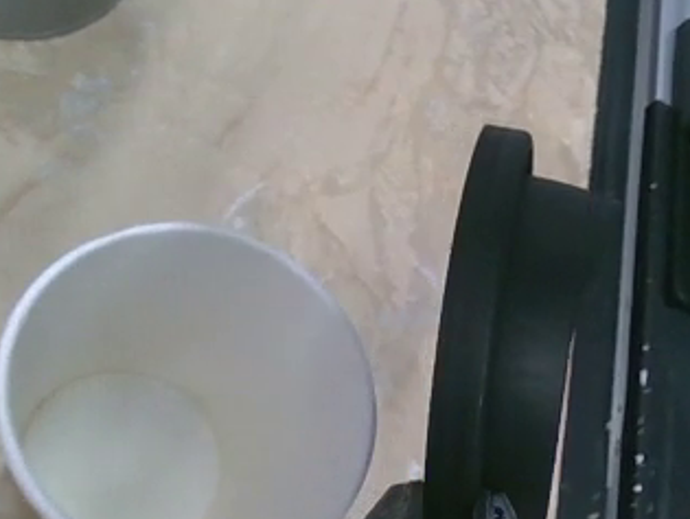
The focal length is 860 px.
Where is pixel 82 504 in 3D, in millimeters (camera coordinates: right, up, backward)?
(-80, -76, -272)

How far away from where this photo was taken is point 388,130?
1.268 ft

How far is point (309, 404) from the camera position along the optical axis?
9.38 inches

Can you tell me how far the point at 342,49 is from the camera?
39.2 cm

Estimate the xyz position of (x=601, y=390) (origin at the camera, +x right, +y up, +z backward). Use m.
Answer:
(0.120, -0.061, -0.386)

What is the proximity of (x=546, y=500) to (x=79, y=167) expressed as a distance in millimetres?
231

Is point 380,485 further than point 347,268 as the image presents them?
No

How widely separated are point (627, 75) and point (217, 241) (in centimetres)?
34.0

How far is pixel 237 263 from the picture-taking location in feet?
0.759

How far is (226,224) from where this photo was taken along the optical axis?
0.333m

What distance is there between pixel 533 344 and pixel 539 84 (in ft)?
1.101

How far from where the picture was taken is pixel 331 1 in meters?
0.400

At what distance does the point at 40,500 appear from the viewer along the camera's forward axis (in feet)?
0.602

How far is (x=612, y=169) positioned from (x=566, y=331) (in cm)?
33.8

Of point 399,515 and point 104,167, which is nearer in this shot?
point 399,515

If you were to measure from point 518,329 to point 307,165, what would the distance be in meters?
0.234

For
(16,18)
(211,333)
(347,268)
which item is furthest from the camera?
(347,268)

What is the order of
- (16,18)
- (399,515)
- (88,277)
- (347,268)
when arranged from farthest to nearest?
(347,268) > (16,18) > (88,277) > (399,515)

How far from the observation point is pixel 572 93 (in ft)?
1.491

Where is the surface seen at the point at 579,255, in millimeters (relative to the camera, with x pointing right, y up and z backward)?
(39, 1, -141)

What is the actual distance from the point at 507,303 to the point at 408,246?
0.233 m

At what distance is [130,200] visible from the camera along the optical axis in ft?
1.051

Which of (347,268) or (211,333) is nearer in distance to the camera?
(211,333)
